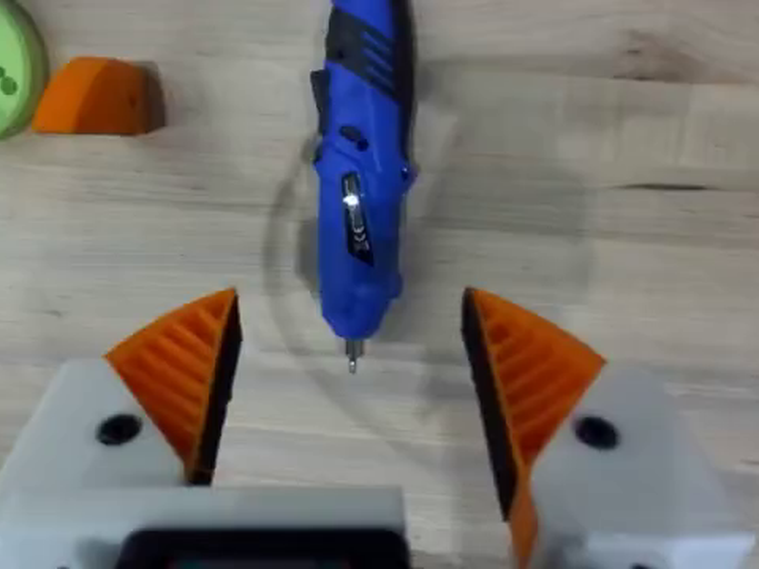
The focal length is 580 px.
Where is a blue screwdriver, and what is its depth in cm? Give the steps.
Location: (359, 158)
Edge pixels: (317, 186), (410, 186)
Apparent size = 410 - 317 = 93 px
True size ~ 5.1 cm
Distance from the camera = focal length * true size / apparent size = 580 * 5.1 / 93 = 31.8 cm
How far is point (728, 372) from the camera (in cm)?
36.0
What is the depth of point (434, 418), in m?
0.380
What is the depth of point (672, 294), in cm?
35.1
